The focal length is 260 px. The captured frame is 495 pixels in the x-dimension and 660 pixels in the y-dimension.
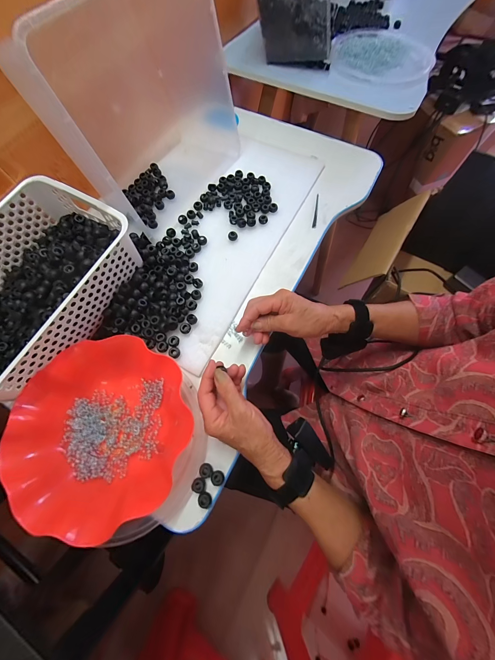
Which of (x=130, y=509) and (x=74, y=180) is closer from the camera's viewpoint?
(x=130, y=509)

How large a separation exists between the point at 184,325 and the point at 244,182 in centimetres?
32.8

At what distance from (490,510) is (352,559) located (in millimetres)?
185

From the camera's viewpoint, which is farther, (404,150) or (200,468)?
(404,150)

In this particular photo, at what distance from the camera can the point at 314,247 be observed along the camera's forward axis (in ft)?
1.612

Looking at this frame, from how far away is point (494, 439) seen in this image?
0.680ft

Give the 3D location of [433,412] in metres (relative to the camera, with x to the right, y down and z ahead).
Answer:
(0.187, 0.079, 0.273)

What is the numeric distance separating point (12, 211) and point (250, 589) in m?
1.304

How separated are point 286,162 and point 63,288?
0.505m

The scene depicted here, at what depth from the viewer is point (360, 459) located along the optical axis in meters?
0.332

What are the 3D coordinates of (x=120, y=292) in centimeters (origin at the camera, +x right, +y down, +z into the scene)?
(-20.6, -6.6, 41.8)

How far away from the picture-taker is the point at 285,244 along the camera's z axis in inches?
19.34

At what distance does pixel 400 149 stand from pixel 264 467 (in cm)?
124.7

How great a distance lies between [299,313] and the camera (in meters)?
0.357

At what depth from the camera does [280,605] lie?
79.4 cm

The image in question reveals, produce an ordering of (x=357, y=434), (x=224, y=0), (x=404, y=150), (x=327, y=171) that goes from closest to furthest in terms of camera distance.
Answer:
(x=357, y=434) → (x=327, y=171) → (x=224, y=0) → (x=404, y=150)

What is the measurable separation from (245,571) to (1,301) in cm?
118.0

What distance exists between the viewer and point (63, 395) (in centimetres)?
38.1

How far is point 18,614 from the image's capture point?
355mm

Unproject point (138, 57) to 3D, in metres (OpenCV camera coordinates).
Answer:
(-0.198, -0.498, 0.429)

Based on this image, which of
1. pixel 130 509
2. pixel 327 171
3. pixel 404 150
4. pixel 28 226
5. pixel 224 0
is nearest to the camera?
pixel 130 509

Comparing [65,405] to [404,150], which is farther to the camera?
[404,150]

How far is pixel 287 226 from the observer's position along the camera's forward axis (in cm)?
49.9
